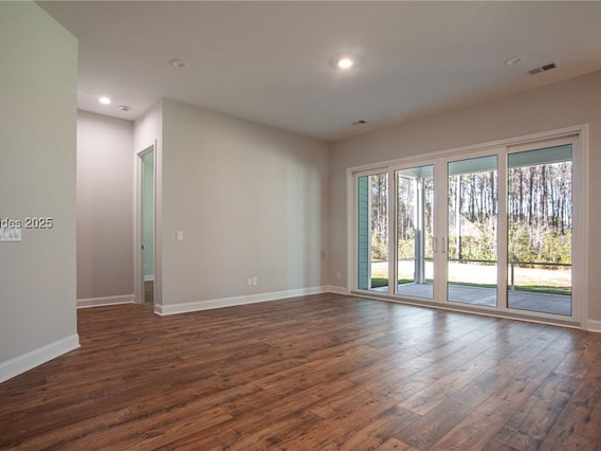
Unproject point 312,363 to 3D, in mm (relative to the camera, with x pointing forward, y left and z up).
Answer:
(2949, -105, -1164)

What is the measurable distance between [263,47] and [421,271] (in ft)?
14.1

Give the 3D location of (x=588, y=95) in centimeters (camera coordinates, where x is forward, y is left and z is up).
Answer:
(398, -335, 150)

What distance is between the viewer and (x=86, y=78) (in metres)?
4.26

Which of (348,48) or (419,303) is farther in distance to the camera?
(419,303)

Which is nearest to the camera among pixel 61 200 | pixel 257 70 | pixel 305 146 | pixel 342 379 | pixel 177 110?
pixel 342 379

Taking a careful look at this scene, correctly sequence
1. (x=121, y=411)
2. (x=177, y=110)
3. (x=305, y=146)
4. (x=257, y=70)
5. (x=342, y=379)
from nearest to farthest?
(x=121, y=411), (x=342, y=379), (x=257, y=70), (x=177, y=110), (x=305, y=146)

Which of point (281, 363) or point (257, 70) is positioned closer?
point (281, 363)

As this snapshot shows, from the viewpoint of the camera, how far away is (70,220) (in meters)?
3.35

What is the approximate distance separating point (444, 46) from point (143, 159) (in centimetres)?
468

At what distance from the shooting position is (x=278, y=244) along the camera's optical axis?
6.23m

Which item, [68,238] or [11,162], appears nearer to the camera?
[11,162]

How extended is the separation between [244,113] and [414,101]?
2539 mm

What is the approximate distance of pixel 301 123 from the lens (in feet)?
19.6

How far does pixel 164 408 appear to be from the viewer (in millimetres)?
2180

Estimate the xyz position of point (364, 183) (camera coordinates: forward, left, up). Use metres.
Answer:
(6.65, -1.23, 0.80)

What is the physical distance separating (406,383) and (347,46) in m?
3.09

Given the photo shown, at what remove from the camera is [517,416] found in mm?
2054

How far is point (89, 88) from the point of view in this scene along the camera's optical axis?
4530 mm

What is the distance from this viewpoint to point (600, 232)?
12.8ft

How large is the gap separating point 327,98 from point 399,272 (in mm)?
3162

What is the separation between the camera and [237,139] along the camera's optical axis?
18.7ft

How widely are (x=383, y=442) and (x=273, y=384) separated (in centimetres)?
96
